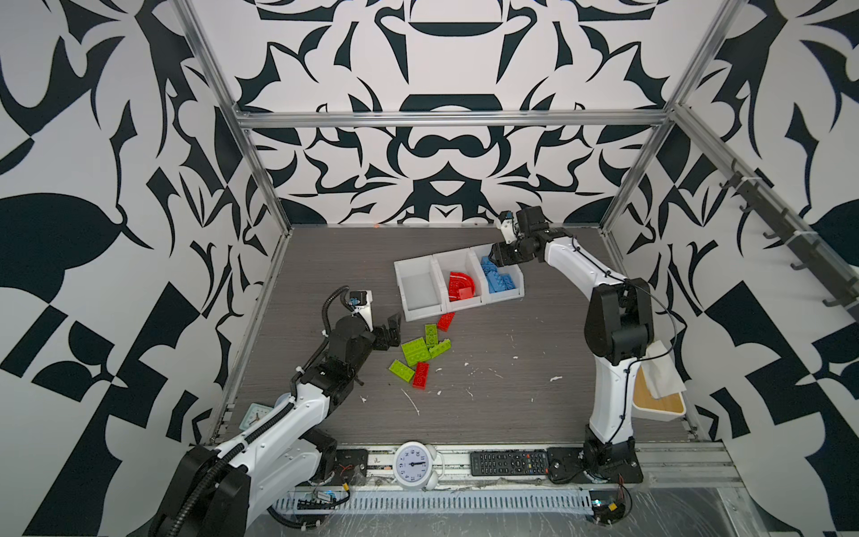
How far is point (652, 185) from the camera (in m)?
1.050
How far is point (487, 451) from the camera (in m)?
0.789
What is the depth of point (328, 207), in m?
1.224
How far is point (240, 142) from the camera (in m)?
0.991
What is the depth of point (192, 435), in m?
0.795
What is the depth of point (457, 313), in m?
1.004
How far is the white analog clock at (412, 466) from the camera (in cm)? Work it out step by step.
Real span ≈ 9.0 cm
Edge pixels: (391, 466), (433, 466)
Span in pixels = 433 − 391 = 42 px
Focal length ≈ 340 px
Distance from the camera = focal length × real span / span in pixels = 340 × 9.0 / 42 = 72.9 cm
